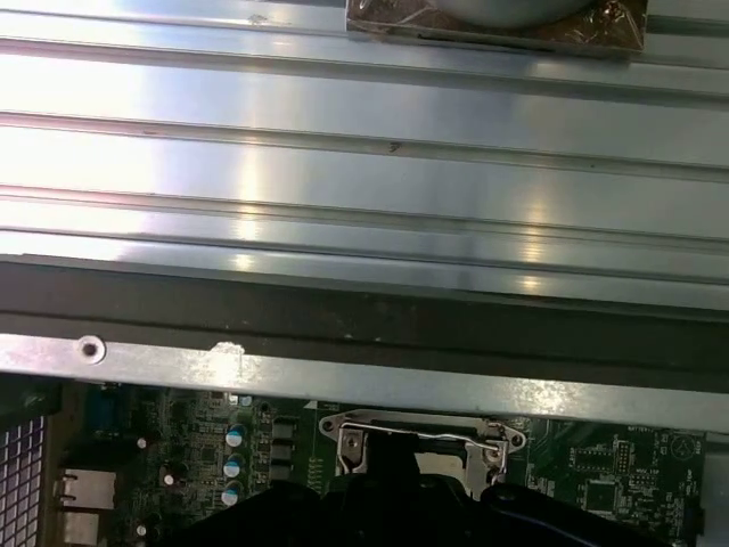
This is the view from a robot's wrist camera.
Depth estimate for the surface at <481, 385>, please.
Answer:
The depth is 75mm.
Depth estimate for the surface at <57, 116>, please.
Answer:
The depth is 236mm.
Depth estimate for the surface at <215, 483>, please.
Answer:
The depth is 228mm.
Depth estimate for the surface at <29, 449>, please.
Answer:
The depth is 182mm.
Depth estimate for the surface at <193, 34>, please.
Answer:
The depth is 246mm.
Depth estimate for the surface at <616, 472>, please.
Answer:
The depth is 228mm.
